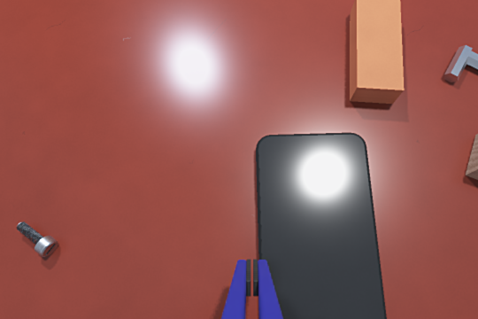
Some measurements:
(1) Across and up/down, how far is the block near [375, 50] from where the TCP is pointing in m? Number only. Count right and down as positive.
Solution: [0.08, -0.11]
(2) How far in the gripper's pointing direction does the phone near [324, 254] lie beyond the fingertips in m? Number only.
Solution: 0.03
(3) How far the fingers are from the bolt near [42, 242] in m? Number only.
Solution: 0.13
(4) How do I reposition the tool tip sideways and up or down so it's aimed at pixel [438, 205] in m? Number only. Use signs: + is right and down.
Solution: [0.11, -0.01]
